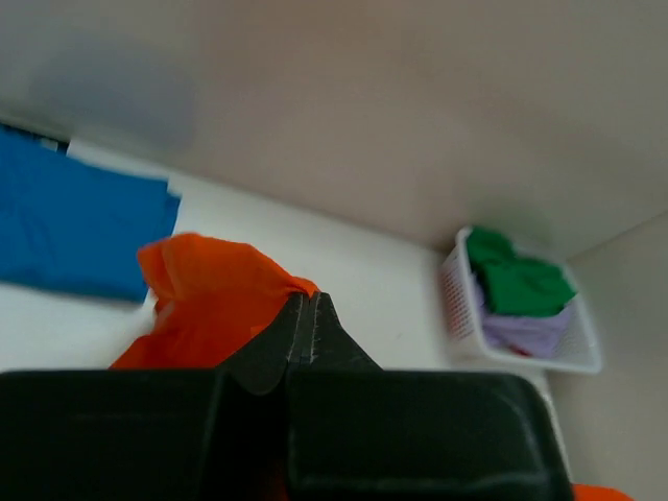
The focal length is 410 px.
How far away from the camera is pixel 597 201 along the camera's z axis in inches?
30.24

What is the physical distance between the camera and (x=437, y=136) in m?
0.633

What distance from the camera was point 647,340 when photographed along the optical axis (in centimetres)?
77.0

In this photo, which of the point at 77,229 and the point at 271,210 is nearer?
the point at 77,229

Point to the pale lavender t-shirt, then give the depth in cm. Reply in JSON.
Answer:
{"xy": [527, 333], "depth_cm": 83.4}

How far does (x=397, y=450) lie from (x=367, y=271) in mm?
761

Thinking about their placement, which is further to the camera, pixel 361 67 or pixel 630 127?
pixel 630 127

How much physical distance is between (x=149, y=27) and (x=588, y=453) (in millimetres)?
1058

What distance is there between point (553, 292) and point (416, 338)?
35.1 centimetres

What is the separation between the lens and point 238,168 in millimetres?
708

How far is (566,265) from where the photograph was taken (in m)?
0.950

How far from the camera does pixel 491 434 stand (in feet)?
0.100

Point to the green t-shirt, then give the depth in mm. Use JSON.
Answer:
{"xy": [517, 277], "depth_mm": 841}

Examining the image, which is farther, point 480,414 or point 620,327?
point 620,327

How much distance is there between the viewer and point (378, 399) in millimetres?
32

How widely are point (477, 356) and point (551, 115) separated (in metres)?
0.436

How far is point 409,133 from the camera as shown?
630mm

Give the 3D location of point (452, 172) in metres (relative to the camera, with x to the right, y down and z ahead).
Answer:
(0.219, -0.142, 0.709)

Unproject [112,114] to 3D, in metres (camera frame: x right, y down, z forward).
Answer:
(-0.318, -0.209, 0.605)
